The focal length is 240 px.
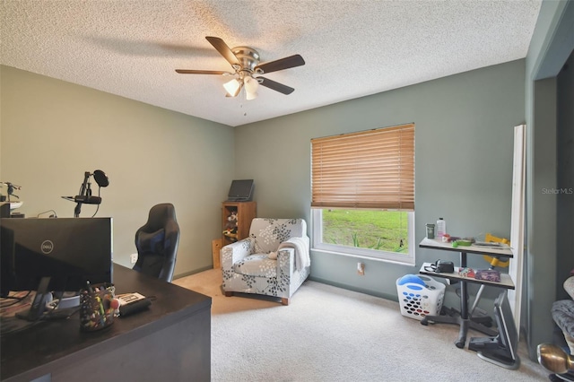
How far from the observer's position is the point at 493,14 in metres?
1.63

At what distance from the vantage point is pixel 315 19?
1665 millimetres

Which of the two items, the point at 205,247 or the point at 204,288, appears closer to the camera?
the point at 204,288

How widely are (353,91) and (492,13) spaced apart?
138 centimetres

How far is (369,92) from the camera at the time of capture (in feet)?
9.53

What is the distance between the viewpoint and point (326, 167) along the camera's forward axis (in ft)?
11.0

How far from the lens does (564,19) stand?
1249 mm

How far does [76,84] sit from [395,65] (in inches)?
133

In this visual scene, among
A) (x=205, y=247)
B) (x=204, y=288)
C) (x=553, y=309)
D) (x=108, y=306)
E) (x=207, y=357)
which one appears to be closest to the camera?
(x=108, y=306)

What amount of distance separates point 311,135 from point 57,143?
9.64 ft

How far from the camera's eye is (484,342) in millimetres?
1918

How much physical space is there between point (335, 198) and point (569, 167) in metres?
2.08

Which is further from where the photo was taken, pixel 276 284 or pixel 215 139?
pixel 215 139

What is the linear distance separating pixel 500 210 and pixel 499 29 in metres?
1.52

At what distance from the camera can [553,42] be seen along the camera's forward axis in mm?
1422

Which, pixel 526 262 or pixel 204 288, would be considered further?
pixel 204 288

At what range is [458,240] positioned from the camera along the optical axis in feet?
7.11

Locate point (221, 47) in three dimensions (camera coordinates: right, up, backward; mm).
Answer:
(-431, 955, -1603)

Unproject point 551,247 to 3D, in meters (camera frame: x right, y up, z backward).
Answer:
(1.91, -0.41, -1.75)

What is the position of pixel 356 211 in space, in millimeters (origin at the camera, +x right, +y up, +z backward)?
(914, -265, -3178)

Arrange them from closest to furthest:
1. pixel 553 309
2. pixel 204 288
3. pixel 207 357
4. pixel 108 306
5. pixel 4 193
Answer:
pixel 108 306, pixel 207 357, pixel 553 309, pixel 4 193, pixel 204 288

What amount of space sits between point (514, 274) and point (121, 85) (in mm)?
4267

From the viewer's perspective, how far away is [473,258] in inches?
93.8
